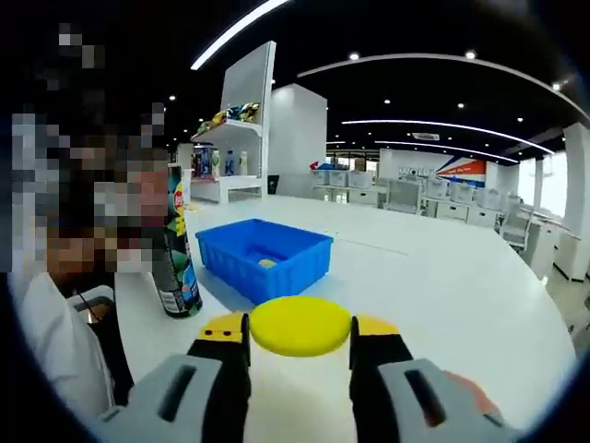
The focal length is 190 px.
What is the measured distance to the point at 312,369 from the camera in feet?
0.530

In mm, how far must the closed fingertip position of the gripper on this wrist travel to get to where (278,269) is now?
117

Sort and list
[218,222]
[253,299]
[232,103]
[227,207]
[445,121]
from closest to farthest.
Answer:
1. [253,299]
2. [218,222]
3. [227,207]
4. [232,103]
5. [445,121]

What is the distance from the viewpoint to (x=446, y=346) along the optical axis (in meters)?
0.159

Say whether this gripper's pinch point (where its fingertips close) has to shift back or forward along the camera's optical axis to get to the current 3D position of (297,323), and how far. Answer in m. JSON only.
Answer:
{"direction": "back", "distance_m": 0.029}

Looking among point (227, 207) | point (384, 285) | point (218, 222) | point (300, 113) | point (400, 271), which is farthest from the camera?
point (300, 113)

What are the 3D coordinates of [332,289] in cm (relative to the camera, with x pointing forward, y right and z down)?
(31.6, 4.7, 11.4)

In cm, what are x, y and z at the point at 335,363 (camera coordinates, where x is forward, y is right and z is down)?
(16.9, 3.3, 15.3)

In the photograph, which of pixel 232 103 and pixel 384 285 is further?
pixel 232 103

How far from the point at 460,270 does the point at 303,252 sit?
37.8cm

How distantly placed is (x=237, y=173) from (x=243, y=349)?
4.895 ft

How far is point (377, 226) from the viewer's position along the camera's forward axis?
0.707 meters

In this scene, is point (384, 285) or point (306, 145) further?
point (306, 145)

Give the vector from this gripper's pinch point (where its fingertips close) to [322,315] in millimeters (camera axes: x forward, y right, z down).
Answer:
(-23, -1, -1)

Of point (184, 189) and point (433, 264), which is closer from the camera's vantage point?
point (433, 264)

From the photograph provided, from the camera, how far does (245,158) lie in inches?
51.09

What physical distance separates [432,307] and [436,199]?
2.122m

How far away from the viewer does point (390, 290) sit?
0.999ft

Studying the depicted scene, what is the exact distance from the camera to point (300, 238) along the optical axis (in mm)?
391

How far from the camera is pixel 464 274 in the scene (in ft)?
1.053

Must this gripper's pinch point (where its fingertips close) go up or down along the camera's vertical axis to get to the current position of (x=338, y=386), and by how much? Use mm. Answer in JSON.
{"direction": "down", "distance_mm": 105}

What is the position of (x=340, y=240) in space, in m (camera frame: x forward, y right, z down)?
(0.554, 0.103, 0.053)

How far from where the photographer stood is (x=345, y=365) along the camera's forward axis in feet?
0.540

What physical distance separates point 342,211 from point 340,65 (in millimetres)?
2640

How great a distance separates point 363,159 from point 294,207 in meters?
5.147

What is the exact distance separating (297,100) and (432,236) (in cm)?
309.0

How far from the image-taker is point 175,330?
0.186 metres
